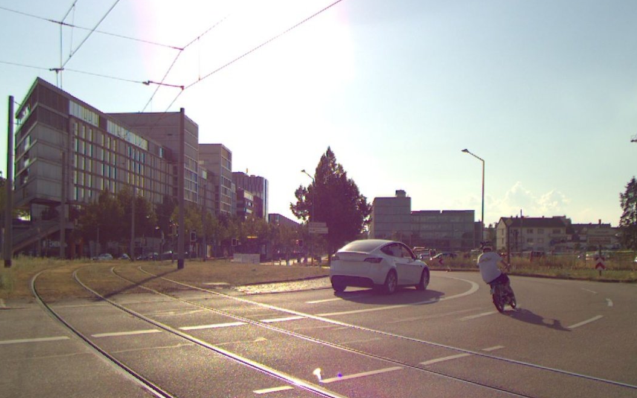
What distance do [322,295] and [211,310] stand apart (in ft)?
14.5

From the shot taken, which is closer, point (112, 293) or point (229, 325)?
point (229, 325)

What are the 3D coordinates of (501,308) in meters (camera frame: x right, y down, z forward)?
(4.16, 2.42, 13.58)

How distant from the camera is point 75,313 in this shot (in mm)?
10865

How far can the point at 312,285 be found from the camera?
1909cm

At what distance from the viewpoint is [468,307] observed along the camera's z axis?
13.9m

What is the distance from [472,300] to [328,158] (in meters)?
65.1

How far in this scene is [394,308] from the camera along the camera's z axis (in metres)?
12.9

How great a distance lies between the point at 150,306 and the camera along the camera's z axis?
39.9 feet

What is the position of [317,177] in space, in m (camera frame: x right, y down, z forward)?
(-0.17, -2.69, 78.05)

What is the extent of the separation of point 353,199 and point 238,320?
6960cm

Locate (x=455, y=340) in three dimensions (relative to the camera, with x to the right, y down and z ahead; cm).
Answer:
(210, 208, 904)

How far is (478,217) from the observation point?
54044 millimetres

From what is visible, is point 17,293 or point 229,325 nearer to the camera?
point 229,325

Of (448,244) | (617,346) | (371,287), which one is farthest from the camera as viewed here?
(448,244)

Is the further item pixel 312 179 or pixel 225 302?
pixel 312 179

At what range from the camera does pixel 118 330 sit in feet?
29.8

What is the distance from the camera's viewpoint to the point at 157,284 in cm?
1782

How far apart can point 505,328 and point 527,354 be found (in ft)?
7.60

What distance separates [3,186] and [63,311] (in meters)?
22.7

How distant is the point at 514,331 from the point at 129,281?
1209 cm

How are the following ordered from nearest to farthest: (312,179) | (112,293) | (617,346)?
(617,346) → (112,293) → (312,179)

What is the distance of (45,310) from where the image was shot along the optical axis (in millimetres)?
10991
